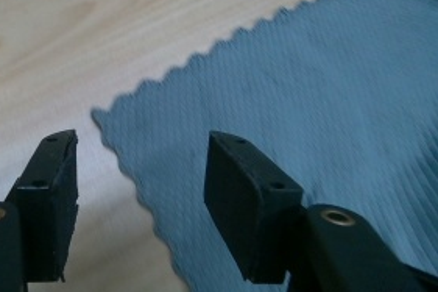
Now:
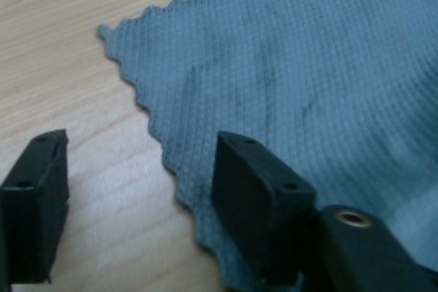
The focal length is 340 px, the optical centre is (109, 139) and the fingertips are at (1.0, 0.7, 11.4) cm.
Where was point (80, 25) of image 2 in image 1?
[89, 85]
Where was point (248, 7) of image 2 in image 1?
[247, 73]
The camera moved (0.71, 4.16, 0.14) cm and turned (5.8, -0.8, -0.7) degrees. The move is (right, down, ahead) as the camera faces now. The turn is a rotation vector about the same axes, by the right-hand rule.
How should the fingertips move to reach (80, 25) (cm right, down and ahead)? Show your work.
Same point in image 1: (89, 85)
Lens distortion: small
Without the rotation = (89, 85) rotated by (-5.8, 0.8, 0.7) degrees = (94, 120)
Shift in y = 120 - 25 = 95 px
Pixels from centre = 120 - 139 = -19 px
Depth = (focal length * move down - pixels from centre * move ahead) / shift = (340 * 4.16 - (-19) * 0.14) / 95 = (1414.4 - (-2.66)) / 95 = 1417.06 / 95 = 14.9 cm
Right of the camera = (x - centre x) * depth / focal length = (80 - 109) * 14.9 / 340 = -1.3 cm
Down from the camera = (y - centre y) * depth / focal length = (25 - 139) * 14.9 / 340 = -5.0 cm
Offset = (right, down, depth) - fingertips = (-1.3, -5.0, 14.9) - (1.0, 0.7, 11.4) = (-2.3, -5.7, 3.5) cm
Is that point where the fingertips would close? no
